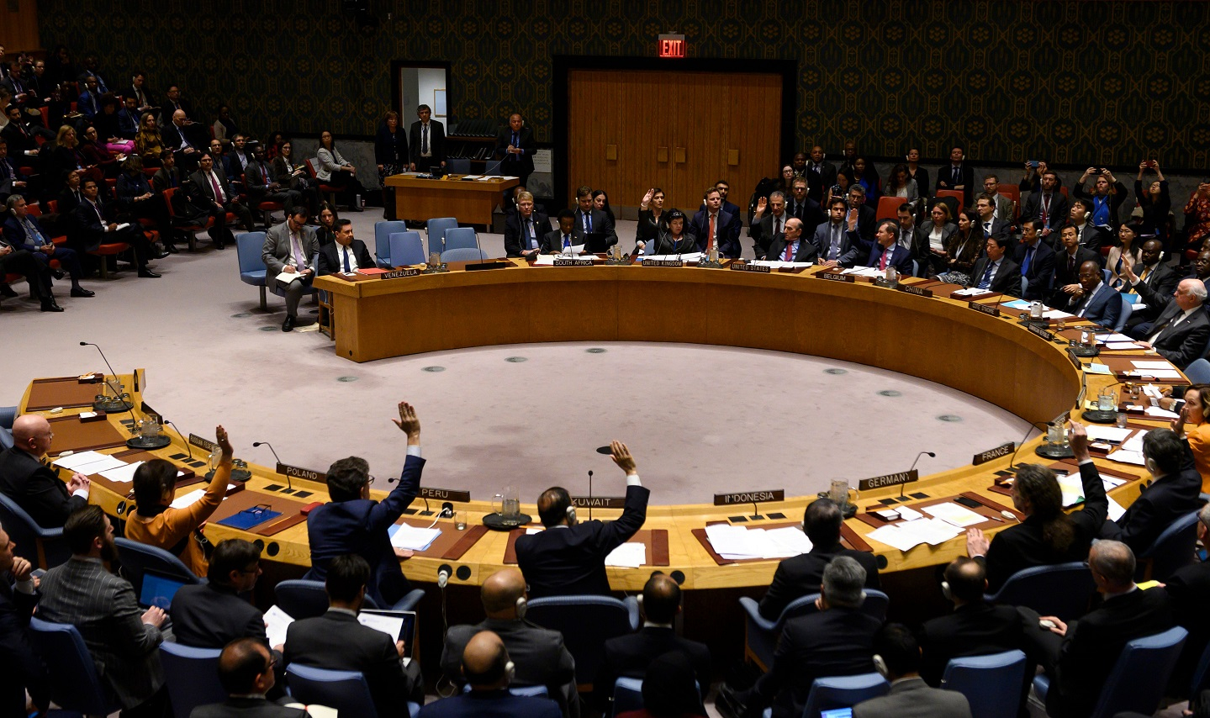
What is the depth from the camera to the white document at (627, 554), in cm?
517.2
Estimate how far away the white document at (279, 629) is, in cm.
463.3
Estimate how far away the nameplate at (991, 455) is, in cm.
643.0
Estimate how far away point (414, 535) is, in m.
5.379
